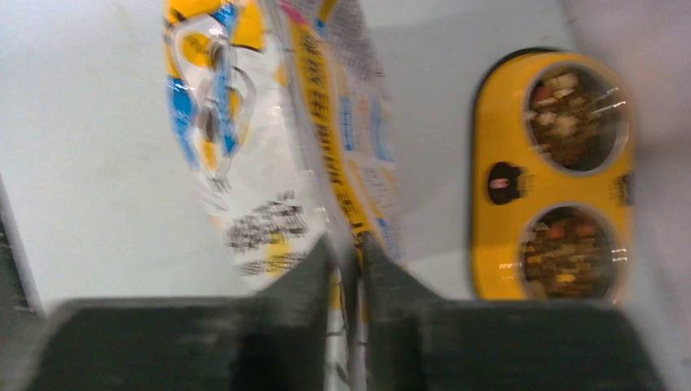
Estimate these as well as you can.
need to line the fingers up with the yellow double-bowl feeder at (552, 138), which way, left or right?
Looks like right.
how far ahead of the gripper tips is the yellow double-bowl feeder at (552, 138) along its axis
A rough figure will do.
The yellow double-bowl feeder at (552, 138) is 24 cm ahead.
